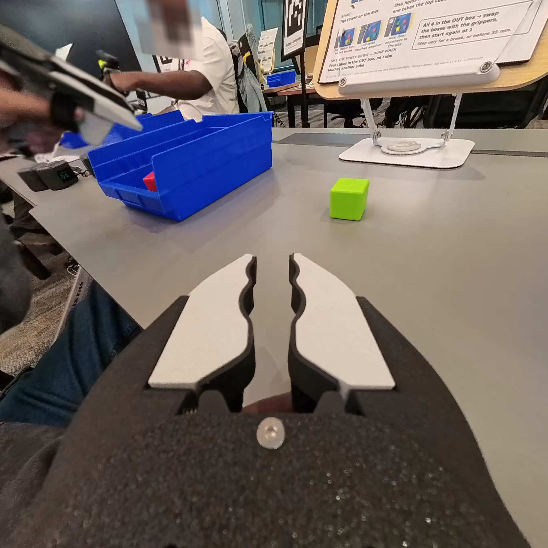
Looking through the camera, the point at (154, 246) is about 33.3 cm away.
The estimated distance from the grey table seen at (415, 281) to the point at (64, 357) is 44.7 cm.
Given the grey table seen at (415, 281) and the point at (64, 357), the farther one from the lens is the point at (64, 357).
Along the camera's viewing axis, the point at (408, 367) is 6.7 cm out.
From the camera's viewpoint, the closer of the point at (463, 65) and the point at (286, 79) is the point at (463, 65).
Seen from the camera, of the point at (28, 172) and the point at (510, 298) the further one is the point at (28, 172).
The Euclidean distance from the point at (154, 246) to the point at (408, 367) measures 34.6 cm.
